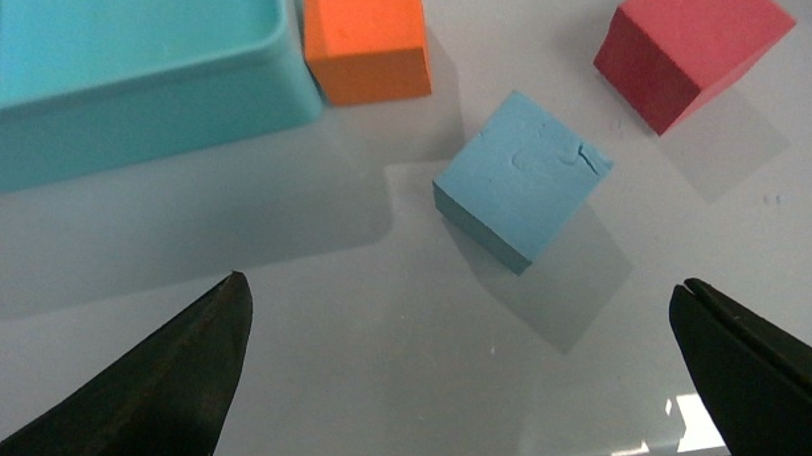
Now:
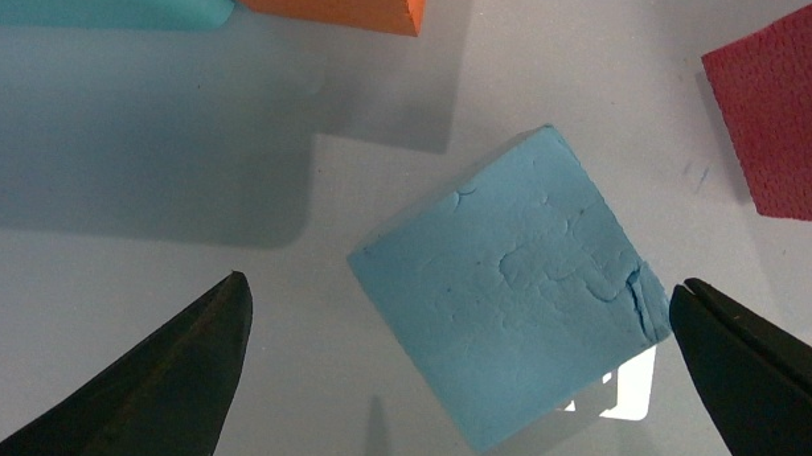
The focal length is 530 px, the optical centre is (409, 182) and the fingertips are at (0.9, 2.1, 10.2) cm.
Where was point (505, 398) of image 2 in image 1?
[537, 227]
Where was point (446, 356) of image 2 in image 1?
[499, 213]
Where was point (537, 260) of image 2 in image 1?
[530, 153]
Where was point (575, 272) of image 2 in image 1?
[551, 154]
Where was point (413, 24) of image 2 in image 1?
[428, 85]
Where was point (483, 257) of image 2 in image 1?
[502, 159]
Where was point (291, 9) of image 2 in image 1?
[358, 96]
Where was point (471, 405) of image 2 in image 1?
[520, 236]
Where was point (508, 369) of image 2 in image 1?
[533, 211]
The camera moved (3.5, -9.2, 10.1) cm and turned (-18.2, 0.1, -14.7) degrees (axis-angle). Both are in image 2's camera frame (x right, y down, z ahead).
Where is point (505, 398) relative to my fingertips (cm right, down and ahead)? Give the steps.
Same point in image 1: (537, 227)
Lens distortion: small
Corrected for the turn = (537, 227) rotated by (18.2, -0.1, 14.7) degrees = (544, 90)
Disparity in y = 90 − 398 = -308 px
Pixels from centre = 90 − 182 = -92 px
Depth = (focal length × move down − pixels from centre × move ahead) / disparity = (530 × (-9.2) − (-92) × 10.1) / (-308) = (-4876 − (-929.2)) / (-308) = -3946.8 / (-308) = 12.8 cm
Right of the camera = (x − centre x) × depth / focal length = (505 − 409) × 12.8 / 530 = 2.3 cm
Down from the camera = (y − centre y) × depth / focal length = (398 − 182) × 12.8 / 530 = 5.2 cm
Offset = (right, down, depth) − fingertips = (2.3, 5.2, 12.8) − (0.9, 2.1, 10.2) = (1.4, 3.1, 2.6) cm
If I closed now, would that point be between the fingertips? no
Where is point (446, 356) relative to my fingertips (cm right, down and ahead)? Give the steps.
Same point in image 1: (499, 213)
Lens distortion: small
Corrected for the turn = (499, 213) rotated by (18.2, -0.1, 14.7) degrees = (511, 66)
Disparity in y = 66 − 356 = -290 px
Pixels from centre = 66 − 182 = -116 px
Depth = (focal length × move down − pixels from centre × move ahead) / disparity = (530 × (-9.2) − (-116) × 10.1) / (-290) = (-4876 − (-1171.6)) / (-290) = -3704.4 / (-290) = 12.8 cm
Right of the camera = (x − centre x) × depth / focal length = (446 − 409) × 12.8 / 530 = 0.9 cm
Down from the camera = (y − centre y) × depth / focal length = (356 − 182) × 12.8 / 530 = 4.2 cm
Offset = (right, down, depth) − fingertips = (0.9, 4.2, 12.8) − (0.9, 2.1, 10.2) = (0.0, 2.1, 2.6) cm
If I closed now, would that point be between the fingertips? no
